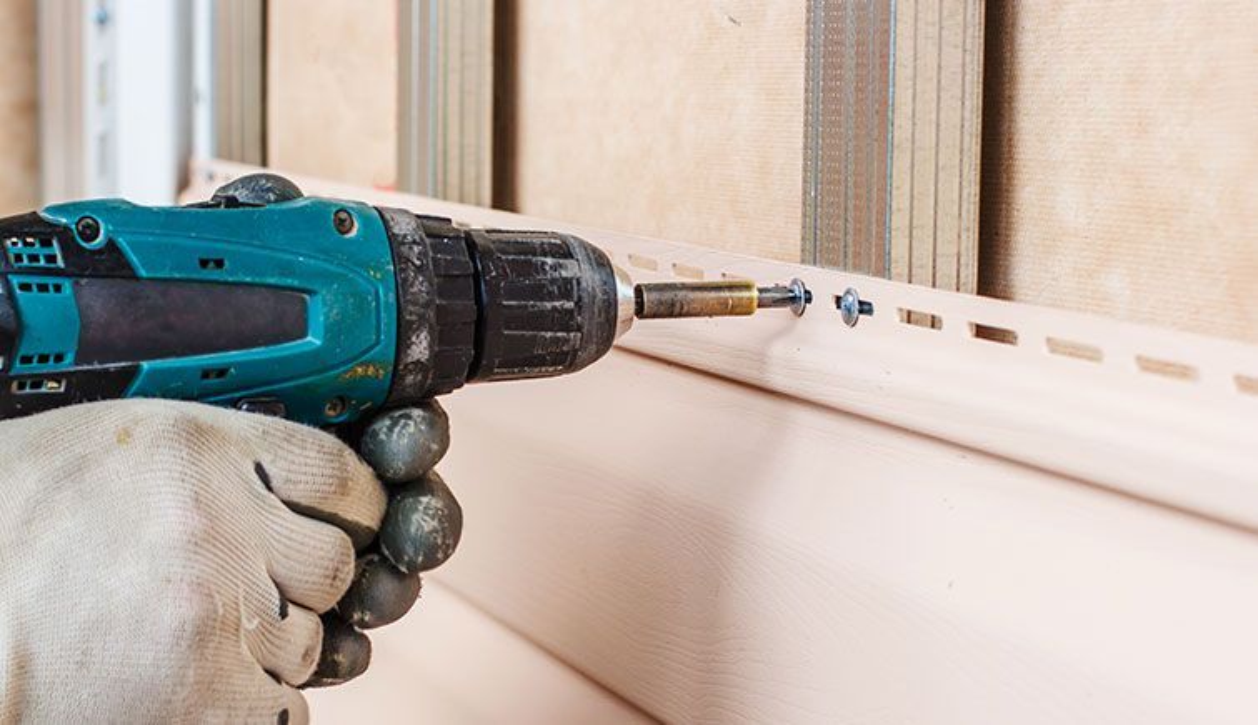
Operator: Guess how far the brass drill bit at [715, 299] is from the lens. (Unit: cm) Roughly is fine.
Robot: Estimated at 69 centimetres.
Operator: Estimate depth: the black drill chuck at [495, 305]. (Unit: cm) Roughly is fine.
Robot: Roughly 66 centimetres from the viewpoint.
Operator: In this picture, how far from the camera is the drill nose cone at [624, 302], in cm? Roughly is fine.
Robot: It's 68 centimetres away.
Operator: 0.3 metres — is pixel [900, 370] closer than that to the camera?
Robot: no
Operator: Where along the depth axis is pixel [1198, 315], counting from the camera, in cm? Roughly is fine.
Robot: It's roughly 61 centimetres from the lens.
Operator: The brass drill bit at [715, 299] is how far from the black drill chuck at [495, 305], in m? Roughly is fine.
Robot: Somewhere around 0.07 metres.
